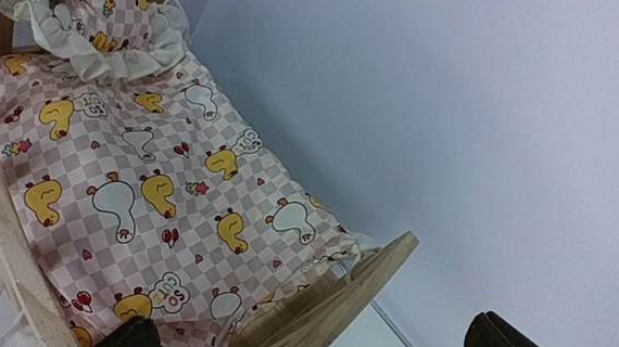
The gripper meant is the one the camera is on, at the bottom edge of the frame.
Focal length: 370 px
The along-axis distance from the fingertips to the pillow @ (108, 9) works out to 34.9 cm.
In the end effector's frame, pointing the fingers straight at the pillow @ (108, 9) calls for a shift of 24.0 cm to the left and 7.3 cm up.
